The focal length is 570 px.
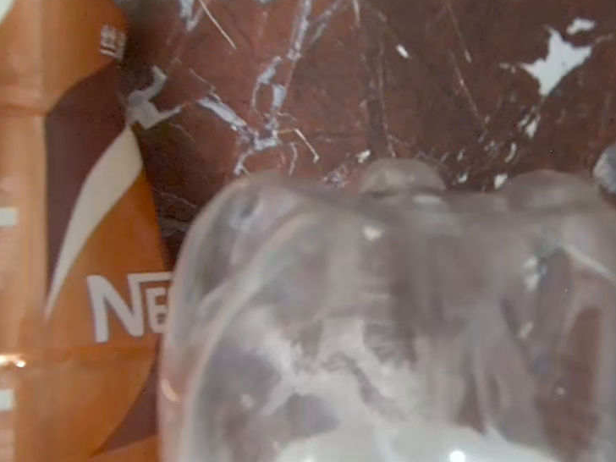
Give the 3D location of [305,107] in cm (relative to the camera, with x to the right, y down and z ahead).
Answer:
(0.0, -2.7, 13.6)

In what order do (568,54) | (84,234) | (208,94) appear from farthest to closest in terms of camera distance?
(208,94)
(84,234)
(568,54)

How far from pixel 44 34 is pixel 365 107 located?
0.07 metres

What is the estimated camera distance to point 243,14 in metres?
0.14

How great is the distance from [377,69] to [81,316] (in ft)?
0.25

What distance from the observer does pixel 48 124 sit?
0.13m

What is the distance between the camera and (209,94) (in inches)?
5.88

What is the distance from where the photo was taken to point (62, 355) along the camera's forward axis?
12.0 centimetres

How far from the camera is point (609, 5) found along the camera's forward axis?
101 mm

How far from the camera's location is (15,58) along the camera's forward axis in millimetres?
131

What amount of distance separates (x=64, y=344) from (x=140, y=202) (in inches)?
1.34

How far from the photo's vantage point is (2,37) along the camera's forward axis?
0.428 feet

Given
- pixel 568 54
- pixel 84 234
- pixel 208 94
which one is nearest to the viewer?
pixel 568 54

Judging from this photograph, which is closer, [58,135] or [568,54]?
[568,54]

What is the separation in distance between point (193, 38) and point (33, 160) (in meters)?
0.05

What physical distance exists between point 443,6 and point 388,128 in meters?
0.03

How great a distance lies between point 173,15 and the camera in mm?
151

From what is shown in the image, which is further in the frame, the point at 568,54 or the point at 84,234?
the point at 84,234

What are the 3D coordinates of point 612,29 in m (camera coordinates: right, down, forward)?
(0.059, -0.037, 0.101)

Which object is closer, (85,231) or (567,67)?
(567,67)

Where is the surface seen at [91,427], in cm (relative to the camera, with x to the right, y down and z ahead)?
(-4.1, 3.6, 12.2)

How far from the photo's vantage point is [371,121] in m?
0.13
